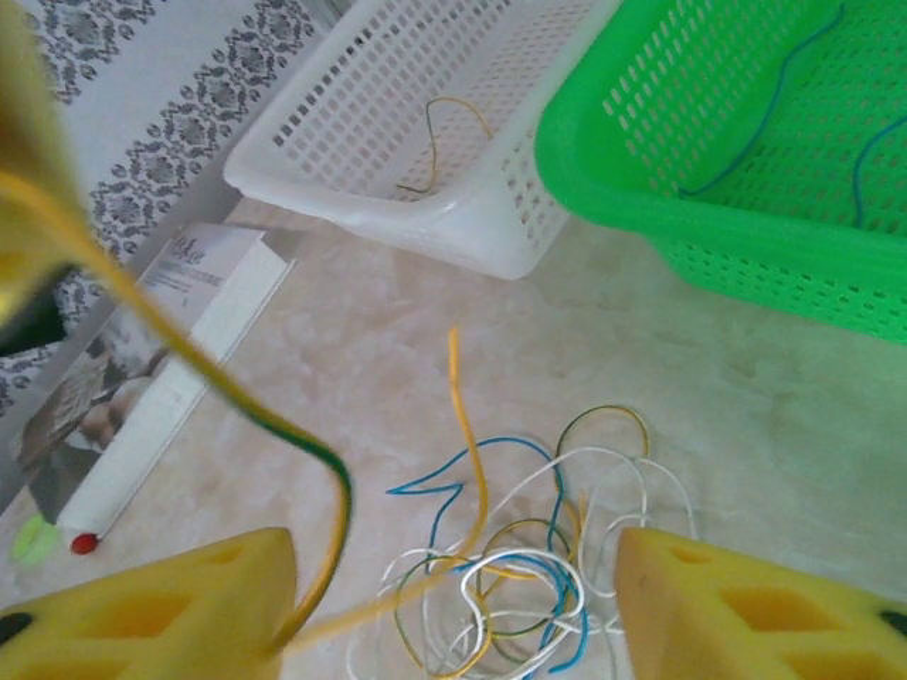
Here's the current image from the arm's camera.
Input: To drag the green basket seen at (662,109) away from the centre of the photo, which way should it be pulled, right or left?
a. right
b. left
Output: a
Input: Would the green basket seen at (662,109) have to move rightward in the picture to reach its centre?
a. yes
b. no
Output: b
